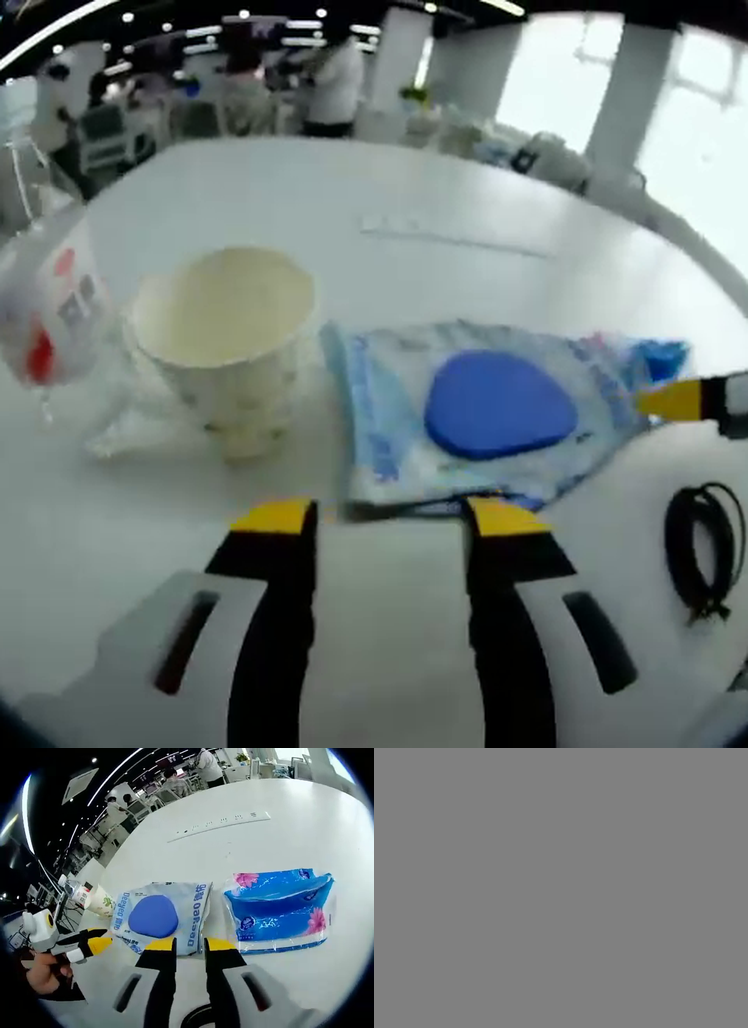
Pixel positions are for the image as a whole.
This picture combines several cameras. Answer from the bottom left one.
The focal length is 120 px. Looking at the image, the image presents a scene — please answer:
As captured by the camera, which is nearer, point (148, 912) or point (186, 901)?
point (186, 901)

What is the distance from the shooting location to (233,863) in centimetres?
19.9

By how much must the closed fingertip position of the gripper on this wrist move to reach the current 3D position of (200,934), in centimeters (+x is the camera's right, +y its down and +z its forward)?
(0.3, 0.2, 1.1)

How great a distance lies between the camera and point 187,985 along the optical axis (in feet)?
0.387

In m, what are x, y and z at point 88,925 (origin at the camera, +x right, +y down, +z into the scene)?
(-0.374, 0.147, 0.330)

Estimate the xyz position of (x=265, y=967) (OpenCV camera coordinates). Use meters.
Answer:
(0.084, 0.089, 0.093)

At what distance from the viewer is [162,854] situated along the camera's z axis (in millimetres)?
324

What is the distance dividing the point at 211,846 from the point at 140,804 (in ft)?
8.883

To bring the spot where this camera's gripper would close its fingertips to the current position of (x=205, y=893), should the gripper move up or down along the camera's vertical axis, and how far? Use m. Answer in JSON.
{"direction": "up", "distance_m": 0.044}

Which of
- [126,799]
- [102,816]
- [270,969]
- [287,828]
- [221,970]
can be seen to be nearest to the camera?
[221,970]

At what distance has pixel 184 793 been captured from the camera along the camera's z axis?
5.584ft

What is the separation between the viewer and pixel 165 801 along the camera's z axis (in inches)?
71.23

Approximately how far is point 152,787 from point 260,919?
3.715 m

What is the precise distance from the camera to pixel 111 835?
3927 millimetres

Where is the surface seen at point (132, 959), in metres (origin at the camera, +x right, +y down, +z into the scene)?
(-0.102, 0.131, 0.175)

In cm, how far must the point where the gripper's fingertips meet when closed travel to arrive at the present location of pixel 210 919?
3.9

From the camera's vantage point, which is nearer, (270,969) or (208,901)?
(270,969)

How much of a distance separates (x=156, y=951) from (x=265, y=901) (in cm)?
10.8

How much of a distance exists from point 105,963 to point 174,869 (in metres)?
0.276

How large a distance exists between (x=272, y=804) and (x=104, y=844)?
557.4cm

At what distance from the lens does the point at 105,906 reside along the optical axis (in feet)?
0.755

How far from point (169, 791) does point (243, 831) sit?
81.28 inches

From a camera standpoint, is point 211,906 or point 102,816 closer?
point 211,906

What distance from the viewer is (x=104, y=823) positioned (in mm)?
3726

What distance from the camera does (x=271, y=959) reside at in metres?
0.095

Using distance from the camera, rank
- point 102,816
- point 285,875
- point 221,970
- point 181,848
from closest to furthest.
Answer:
point 221,970
point 285,875
point 181,848
point 102,816

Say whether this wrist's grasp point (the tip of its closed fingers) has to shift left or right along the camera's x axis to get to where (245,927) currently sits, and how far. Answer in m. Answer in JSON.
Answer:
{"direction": "right", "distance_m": 0.052}
